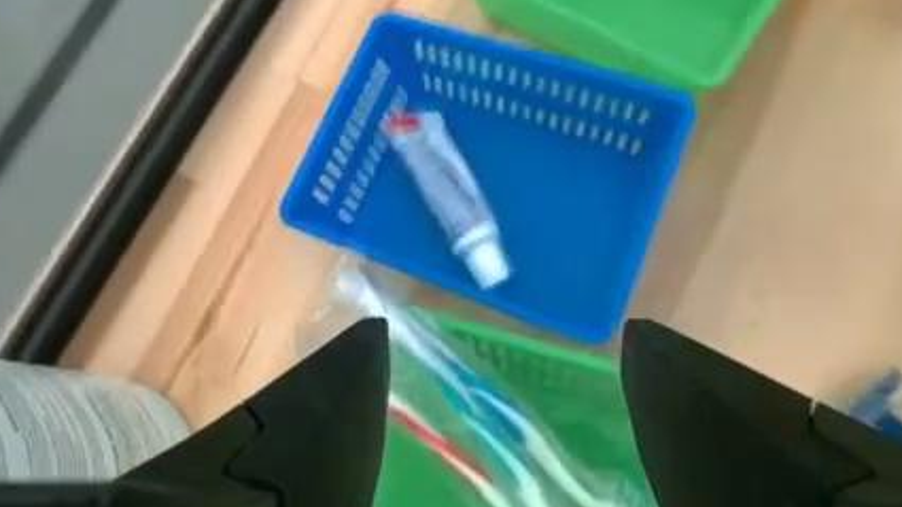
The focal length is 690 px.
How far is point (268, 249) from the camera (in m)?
0.361
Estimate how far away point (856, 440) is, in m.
0.065
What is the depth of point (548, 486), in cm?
26.1
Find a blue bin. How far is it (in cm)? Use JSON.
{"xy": [591, 217], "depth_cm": 33.3}
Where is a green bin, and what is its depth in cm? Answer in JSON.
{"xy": [506, 505], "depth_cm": 26.3}
